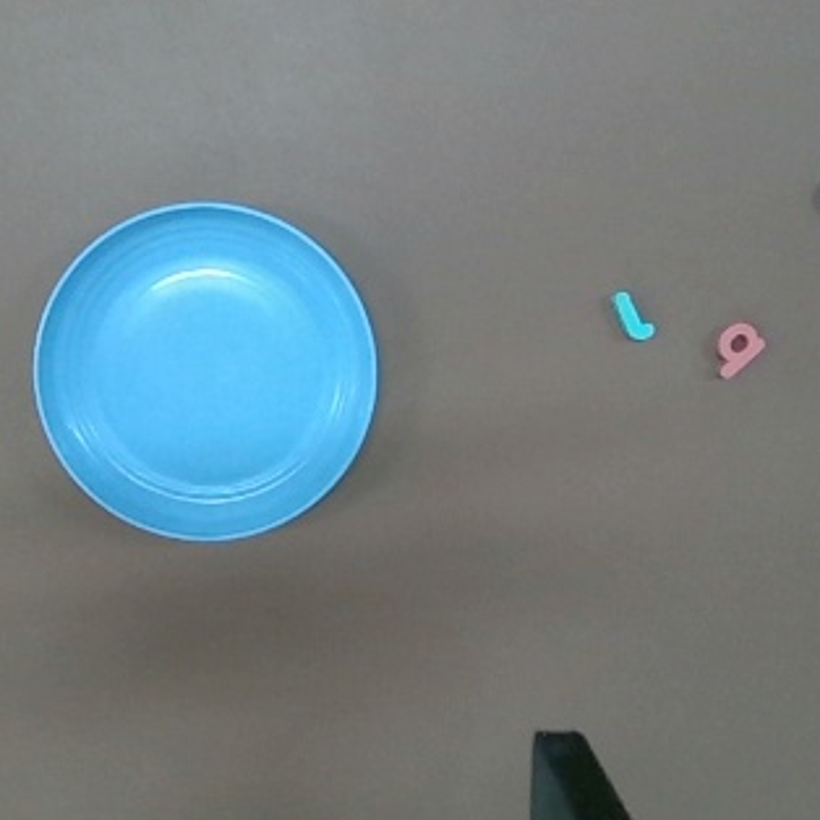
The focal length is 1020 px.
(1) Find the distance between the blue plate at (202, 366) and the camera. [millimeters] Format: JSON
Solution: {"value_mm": 600}
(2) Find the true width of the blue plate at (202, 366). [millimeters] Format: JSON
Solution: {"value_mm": 196}
